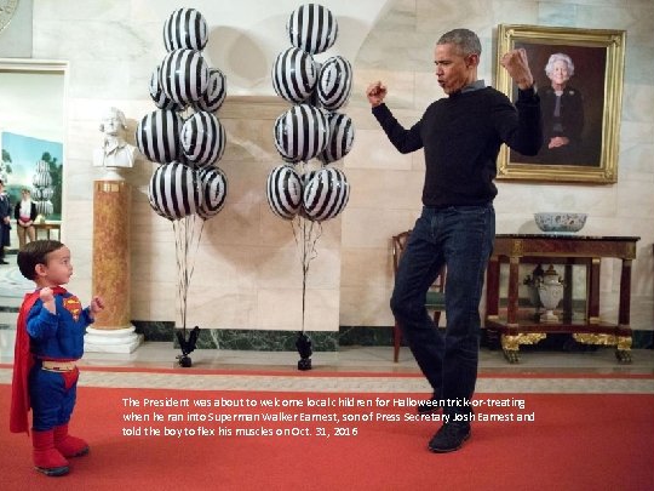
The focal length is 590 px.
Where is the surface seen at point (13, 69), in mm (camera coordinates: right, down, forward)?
(-2283, -1282, 4204)

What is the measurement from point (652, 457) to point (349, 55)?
115 inches

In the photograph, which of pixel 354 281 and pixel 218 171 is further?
pixel 354 281

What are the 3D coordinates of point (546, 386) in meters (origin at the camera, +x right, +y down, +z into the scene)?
(1.19, 0.76, 3.30)

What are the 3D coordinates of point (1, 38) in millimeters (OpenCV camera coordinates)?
(-2348, -1497, 4157)

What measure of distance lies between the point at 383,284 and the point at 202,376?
177 centimetres

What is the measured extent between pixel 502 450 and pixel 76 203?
334 cm

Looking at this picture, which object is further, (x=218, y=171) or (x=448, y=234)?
(x=218, y=171)

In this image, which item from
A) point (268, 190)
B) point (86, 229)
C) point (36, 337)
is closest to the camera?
point (36, 337)

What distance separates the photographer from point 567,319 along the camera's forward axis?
14.6 ft

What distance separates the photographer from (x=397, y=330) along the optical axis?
12.9ft

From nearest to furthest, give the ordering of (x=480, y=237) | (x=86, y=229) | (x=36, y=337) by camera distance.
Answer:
(x=36, y=337) → (x=480, y=237) → (x=86, y=229)

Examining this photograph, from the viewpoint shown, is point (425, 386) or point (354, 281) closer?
point (425, 386)

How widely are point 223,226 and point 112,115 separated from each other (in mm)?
1043

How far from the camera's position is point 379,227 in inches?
178

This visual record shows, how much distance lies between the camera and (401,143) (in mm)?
2541

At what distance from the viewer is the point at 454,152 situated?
2209 mm

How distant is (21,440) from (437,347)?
160 centimetres

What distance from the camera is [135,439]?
2142 millimetres

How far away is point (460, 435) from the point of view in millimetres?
2187

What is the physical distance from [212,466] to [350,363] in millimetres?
1989

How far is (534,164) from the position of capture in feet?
15.4

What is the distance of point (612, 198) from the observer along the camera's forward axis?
4.82 meters
